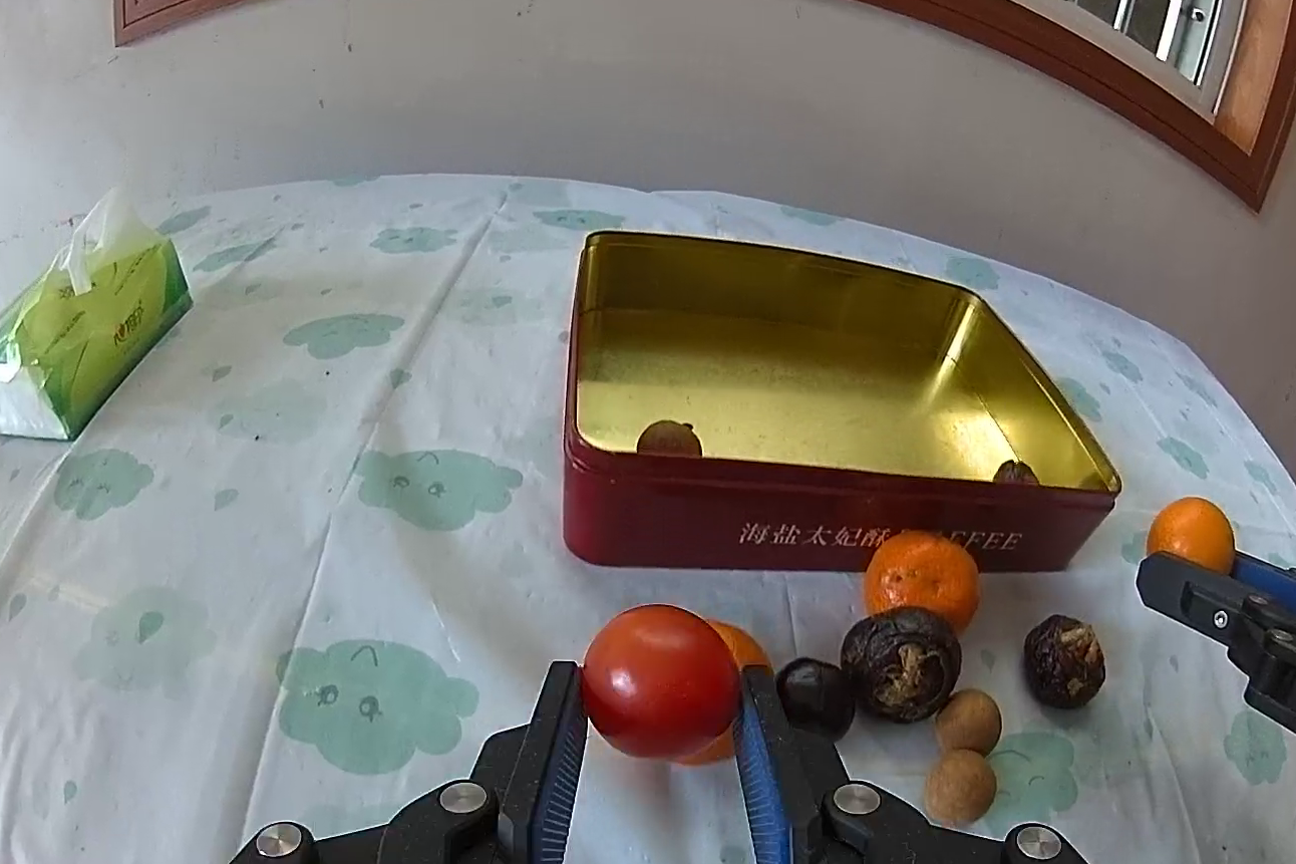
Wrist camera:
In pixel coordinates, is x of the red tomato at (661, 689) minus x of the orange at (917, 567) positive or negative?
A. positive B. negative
B
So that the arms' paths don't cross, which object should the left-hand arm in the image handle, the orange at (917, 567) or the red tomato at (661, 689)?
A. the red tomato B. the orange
A
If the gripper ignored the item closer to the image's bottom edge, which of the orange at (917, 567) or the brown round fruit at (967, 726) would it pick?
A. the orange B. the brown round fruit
A
